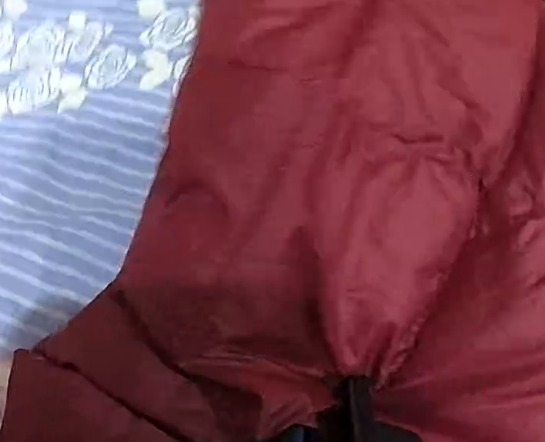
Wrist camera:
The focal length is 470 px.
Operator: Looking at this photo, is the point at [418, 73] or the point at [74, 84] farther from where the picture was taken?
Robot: point at [74, 84]
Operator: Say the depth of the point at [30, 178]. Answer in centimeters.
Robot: 17.0
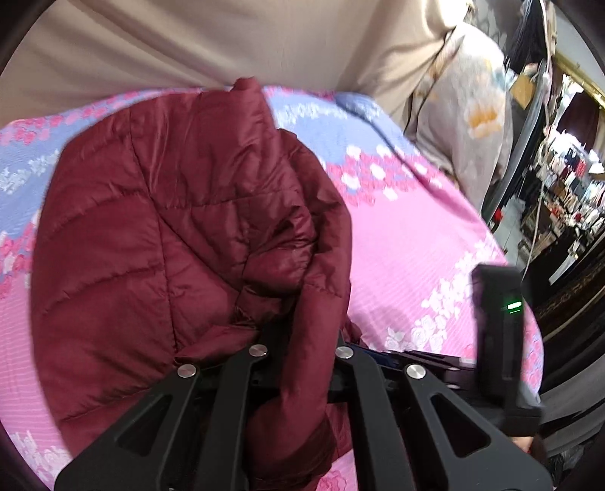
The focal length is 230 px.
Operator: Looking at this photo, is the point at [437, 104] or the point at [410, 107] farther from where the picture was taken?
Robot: point at [410, 107]
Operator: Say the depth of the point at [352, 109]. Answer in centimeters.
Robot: 53.2
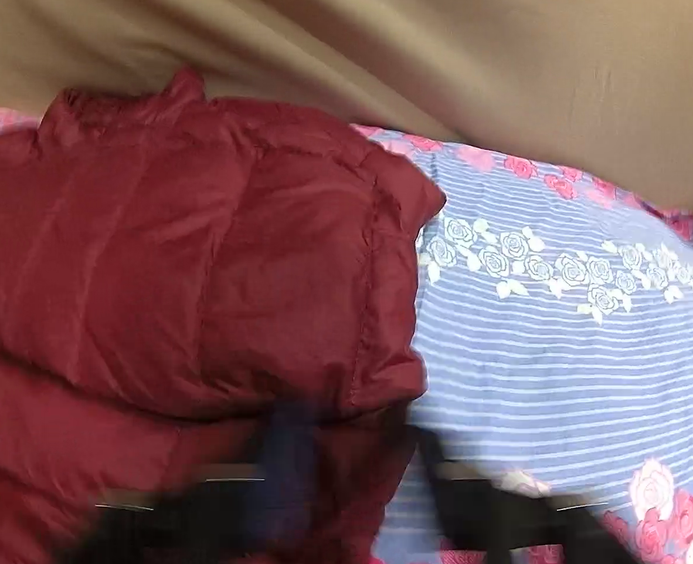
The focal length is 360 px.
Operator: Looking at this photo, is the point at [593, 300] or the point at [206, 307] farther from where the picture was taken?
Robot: point at [593, 300]
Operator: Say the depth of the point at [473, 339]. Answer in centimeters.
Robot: 17.9
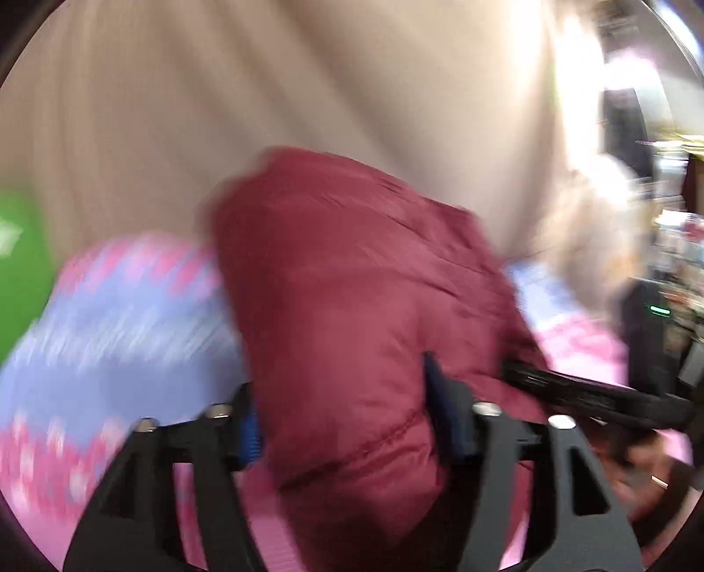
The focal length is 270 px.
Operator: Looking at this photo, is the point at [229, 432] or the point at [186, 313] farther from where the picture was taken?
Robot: point at [186, 313]
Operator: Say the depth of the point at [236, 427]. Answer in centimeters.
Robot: 6.9
